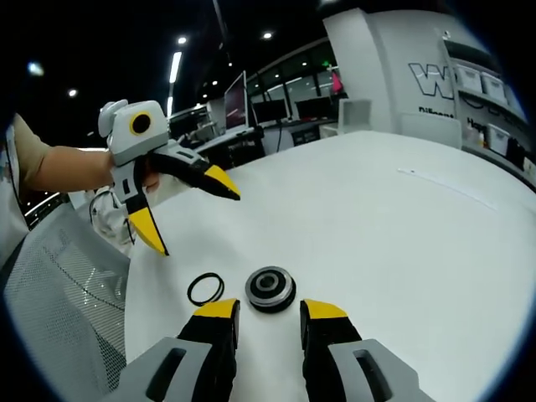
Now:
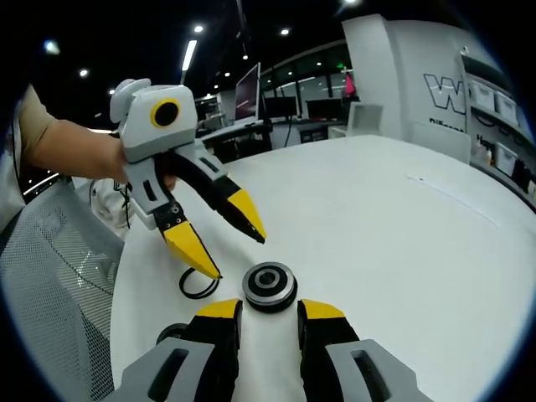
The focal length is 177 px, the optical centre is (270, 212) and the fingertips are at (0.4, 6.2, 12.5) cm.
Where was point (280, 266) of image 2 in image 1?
[278, 270]
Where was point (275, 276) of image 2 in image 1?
[275, 279]
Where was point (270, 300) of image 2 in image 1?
[271, 301]
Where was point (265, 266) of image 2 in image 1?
[264, 271]
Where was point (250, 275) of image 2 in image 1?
[252, 279]
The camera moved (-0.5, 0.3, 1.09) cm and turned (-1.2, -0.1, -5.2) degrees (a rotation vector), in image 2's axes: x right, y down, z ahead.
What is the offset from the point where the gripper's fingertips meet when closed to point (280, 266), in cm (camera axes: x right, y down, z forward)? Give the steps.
Match in image 1: (278, 270)
Lens distortion: small
With the camera's turn undone = (278, 270) rotated by (1.2, 0.1, 5.2) degrees = (273, 266)
Parallax in x = 273 - 280 = -7 px, too small to triangulate
Depth: about 14.3 cm
Right of the camera = (x - centre x) * depth / focal length = (280 - 270) * 14.3 / 177 = 0.8 cm
Down from the camera = (y - centre y) * depth / focal length = (266 - 212) * 14.3 / 177 = 4.4 cm
From the fingertips = (right, down, depth) - fingertips = (0.8, 4.4, 14.3) - (0.4, 6.2, 12.5) = (0.4, -1.8, 1.8) cm
Between the fingers? no
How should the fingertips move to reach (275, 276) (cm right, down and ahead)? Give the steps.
Match in image 1: (275, 279)
Lens distortion: small
With the camera's turn undone = (275, 279) rotated by (1.2, 0.1, 5.2) degrees = (269, 275)
Parallax in x = 269 - 275 = -6 px, too small to triangulate
Depth: about 13.3 cm
Right of the camera: about 0.5 cm
Down from the camera: about 5.0 cm
From the fingertips = (right, down, depth) - fingertips = (0.5, 5.0, 13.3) - (0.4, 6.2, 12.5) = (0.1, -1.2, 0.8) cm
Between the fingers? maybe
